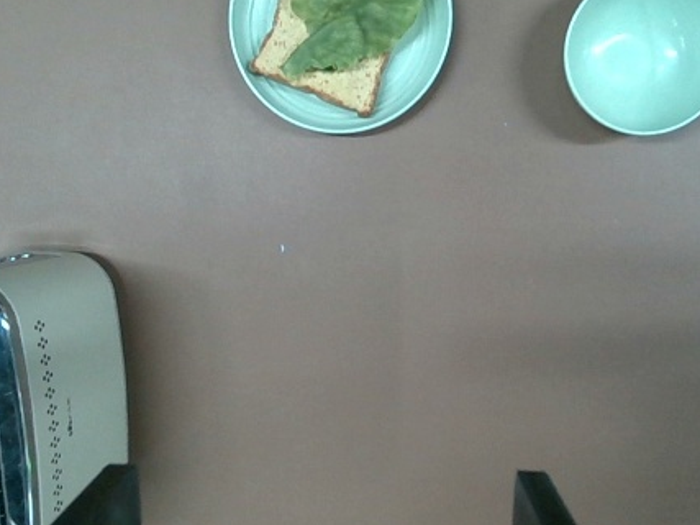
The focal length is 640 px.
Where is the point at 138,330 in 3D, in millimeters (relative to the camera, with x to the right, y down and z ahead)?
(-209, 67, 634)

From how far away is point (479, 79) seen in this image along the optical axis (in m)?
0.576

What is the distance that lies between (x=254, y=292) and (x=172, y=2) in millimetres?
282

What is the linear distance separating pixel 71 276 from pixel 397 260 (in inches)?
11.43

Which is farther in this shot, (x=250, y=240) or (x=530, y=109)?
(x=250, y=240)

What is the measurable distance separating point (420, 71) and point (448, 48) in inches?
1.38

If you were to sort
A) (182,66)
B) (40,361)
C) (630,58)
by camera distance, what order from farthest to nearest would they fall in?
(182,66) > (630,58) > (40,361)

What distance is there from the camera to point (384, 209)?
0.597 meters

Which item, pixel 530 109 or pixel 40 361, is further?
pixel 530 109

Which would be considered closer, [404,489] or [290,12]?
[290,12]

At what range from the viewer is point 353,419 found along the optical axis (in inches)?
24.51

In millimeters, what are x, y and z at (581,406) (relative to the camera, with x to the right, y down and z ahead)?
(221, 137, 600)

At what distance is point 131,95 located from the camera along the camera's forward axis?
1.997 ft

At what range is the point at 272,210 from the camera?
1.994 ft

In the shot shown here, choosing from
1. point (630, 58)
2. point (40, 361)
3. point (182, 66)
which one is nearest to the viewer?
point (40, 361)

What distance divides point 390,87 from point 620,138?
21.4 cm

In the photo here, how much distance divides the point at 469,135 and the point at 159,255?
31.7cm

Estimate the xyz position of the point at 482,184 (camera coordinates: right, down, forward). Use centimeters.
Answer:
(12.3, -7.2, 58.6)

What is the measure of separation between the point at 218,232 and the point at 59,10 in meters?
0.257

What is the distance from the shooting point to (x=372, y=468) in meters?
0.626

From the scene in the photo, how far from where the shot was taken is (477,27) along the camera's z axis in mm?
572

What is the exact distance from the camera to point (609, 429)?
0.599 meters

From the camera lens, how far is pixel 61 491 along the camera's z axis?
50.9cm
